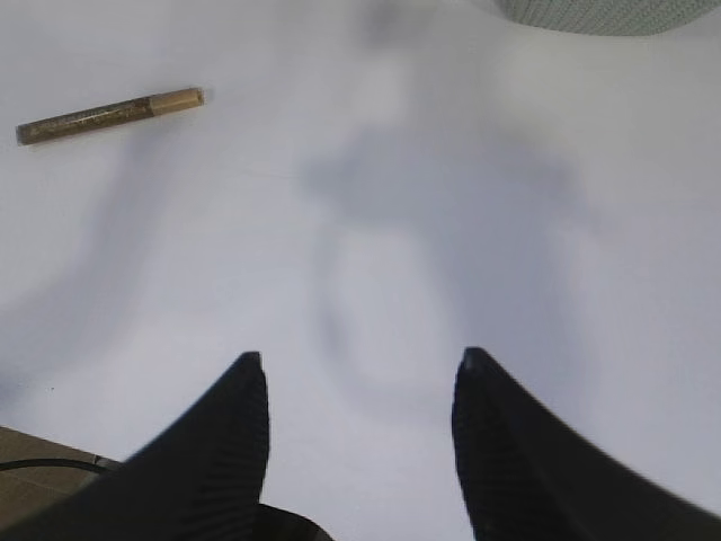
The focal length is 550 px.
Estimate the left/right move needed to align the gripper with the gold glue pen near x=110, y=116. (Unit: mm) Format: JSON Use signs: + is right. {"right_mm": -160}
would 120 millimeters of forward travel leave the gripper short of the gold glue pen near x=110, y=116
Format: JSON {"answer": true}
